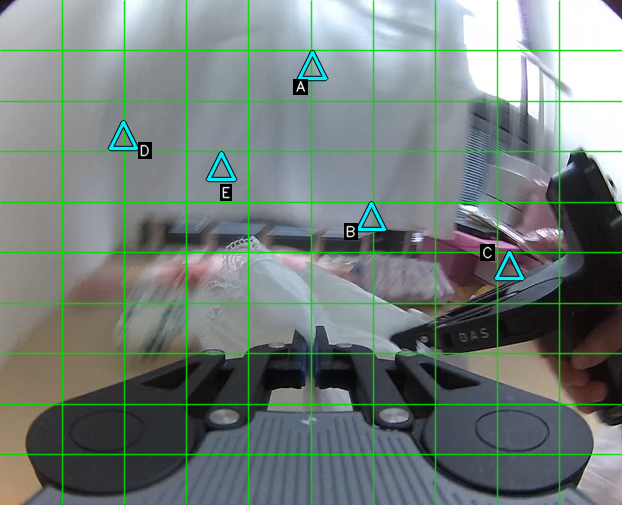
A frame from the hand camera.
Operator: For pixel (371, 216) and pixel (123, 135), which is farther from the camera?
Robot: pixel (371, 216)
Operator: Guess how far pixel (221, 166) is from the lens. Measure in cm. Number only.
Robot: 53.2
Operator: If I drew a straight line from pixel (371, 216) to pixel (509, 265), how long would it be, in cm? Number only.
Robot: 36.7
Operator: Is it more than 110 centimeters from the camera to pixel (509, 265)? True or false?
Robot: False
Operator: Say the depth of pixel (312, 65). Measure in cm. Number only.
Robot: 52.8
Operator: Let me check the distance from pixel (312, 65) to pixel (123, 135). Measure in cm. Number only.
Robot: 43.5
